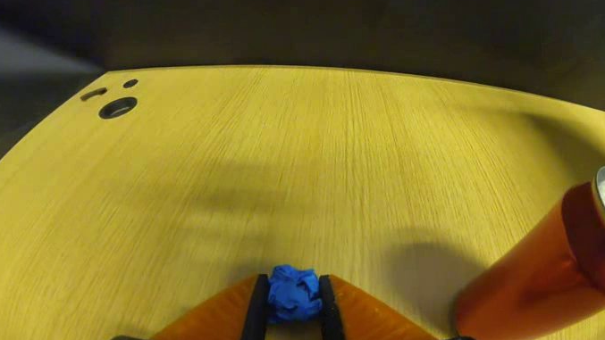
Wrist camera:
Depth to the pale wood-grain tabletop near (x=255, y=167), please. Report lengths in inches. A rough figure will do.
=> 9 inches.
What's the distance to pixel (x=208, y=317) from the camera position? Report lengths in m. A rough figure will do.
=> The depth is 0.09 meters.
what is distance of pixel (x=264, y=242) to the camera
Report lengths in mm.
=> Roughly 169 millimeters.
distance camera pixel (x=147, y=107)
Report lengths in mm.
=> I'd say 292 millimeters.
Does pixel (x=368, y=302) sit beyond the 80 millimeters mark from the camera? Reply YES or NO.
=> YES.
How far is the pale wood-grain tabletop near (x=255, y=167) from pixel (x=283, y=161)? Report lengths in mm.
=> They're about 23 millimeters apart.
